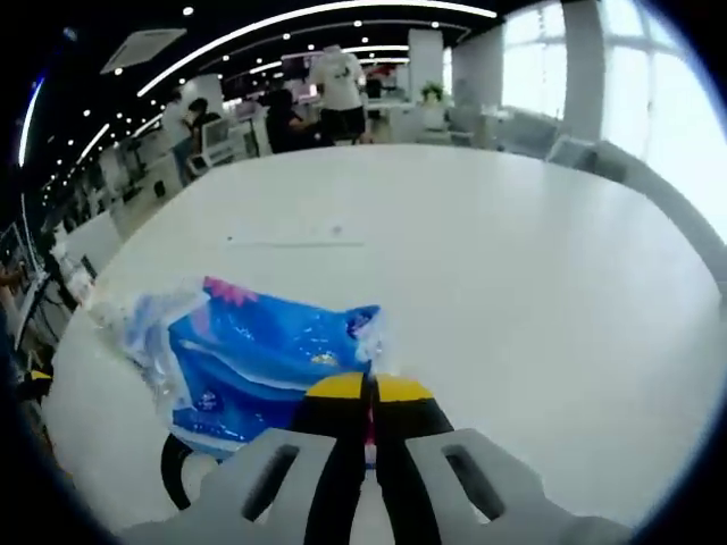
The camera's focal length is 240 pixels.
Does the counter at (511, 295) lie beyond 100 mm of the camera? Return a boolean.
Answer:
true
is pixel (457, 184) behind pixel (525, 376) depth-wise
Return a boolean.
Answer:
true
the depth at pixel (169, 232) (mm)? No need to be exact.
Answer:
437
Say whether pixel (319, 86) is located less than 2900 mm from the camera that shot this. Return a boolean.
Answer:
true
